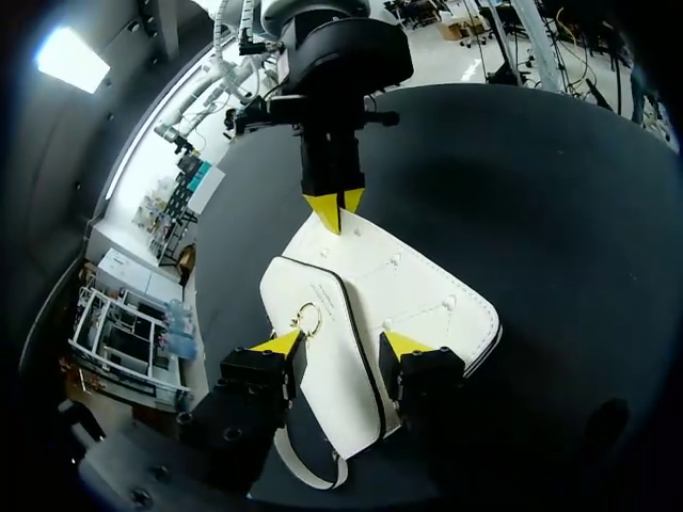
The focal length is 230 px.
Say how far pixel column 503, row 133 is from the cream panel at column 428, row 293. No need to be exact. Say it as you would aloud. twenty-two centimetres
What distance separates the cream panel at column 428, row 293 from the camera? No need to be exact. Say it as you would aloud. thirteen centimetres
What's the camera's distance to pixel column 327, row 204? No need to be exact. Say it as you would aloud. nineteen centimetres
